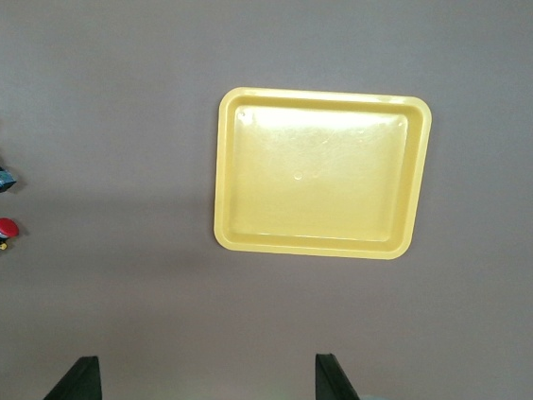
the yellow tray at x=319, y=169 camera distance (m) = 0.612
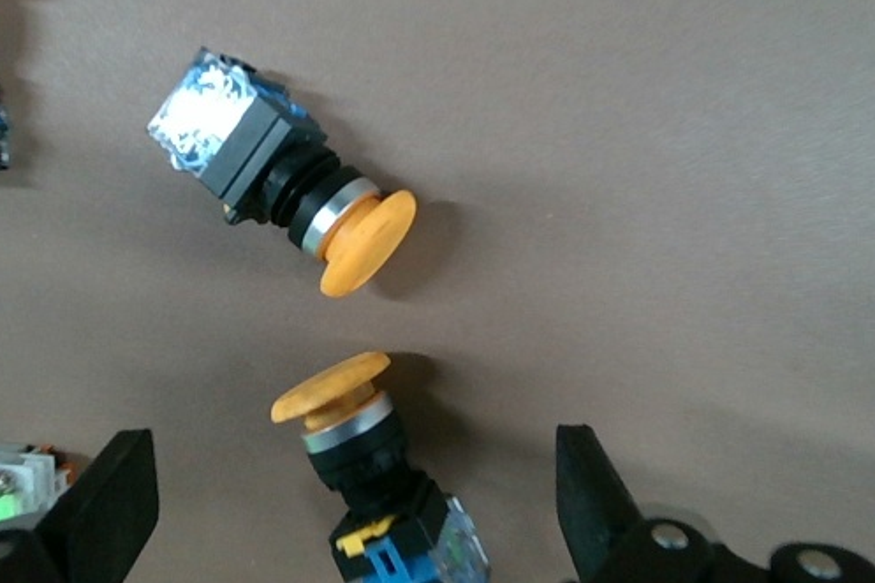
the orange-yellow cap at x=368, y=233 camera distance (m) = 0.184
